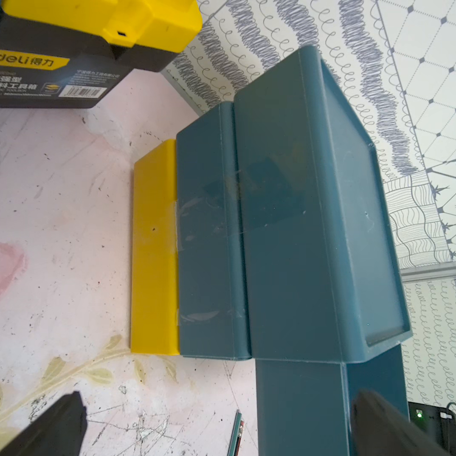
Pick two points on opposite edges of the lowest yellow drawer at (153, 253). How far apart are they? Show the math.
Real size ≈ 19.5 cm
Edge pixels: (151, 151), (155, 353)
Apparent size = sqrt((155 - 151)^2 + (353 - 151)^2) = 202 px
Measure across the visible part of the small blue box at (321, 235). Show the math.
Real size ≈ 19.7 cm
Edge pixels: (304, 46), (333, 361)
Apparent size = sqrt((333 - 304)^2 + (361 - 46)^2) = 316 px
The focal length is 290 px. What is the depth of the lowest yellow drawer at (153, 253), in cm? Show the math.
Distance = focal length * real size / apparent size = 290 * 19.5 / 202 = 28.0 cm
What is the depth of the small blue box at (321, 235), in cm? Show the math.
Distance = focal length * real size / apparent size = 290 * 19.7 / 316 = 18.1 cm
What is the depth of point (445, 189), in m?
0.569
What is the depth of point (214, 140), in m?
0.247
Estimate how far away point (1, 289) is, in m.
0.226
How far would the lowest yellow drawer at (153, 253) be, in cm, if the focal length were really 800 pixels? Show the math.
Distance = focal length * real size / apparent size = 800 * 19.5 / 202 = 77.2 cm
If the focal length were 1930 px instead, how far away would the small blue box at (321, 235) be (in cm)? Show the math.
Distance = focal length * real size / apparent size = 1930 * 19.7 / 316 = 120.3 cm
